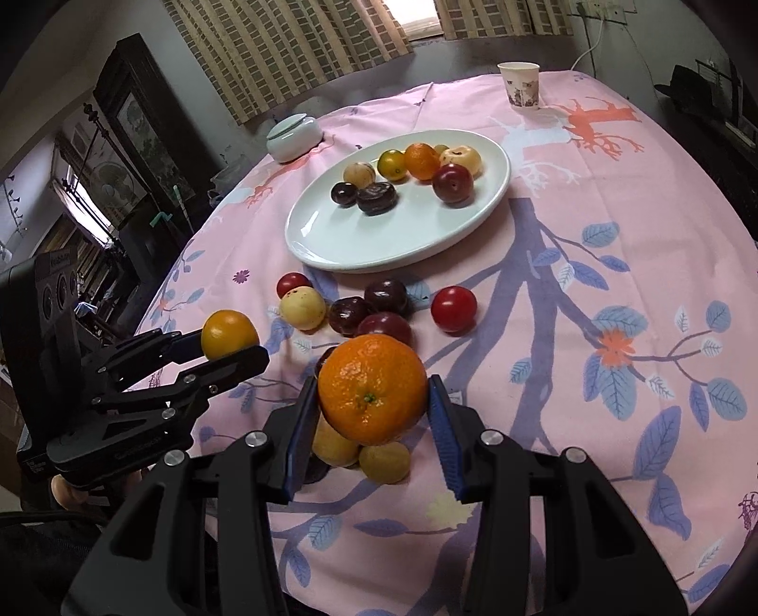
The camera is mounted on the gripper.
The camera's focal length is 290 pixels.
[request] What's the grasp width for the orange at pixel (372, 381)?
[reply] 4.4 centimetres
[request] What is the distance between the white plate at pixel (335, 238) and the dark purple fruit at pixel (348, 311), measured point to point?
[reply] 12.3 centimetres
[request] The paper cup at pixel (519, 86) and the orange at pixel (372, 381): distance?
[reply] 50.1 centimetres
